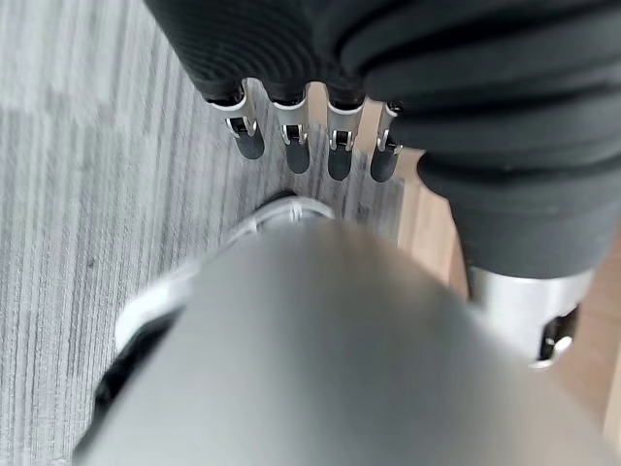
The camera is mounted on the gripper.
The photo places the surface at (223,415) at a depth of 0.086 m.
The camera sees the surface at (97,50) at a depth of 0.527 m.
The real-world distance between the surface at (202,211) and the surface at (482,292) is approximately 0.580 m.
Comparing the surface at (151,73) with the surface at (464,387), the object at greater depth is the surface at (151,73).
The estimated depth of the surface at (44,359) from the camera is 0.529 m.
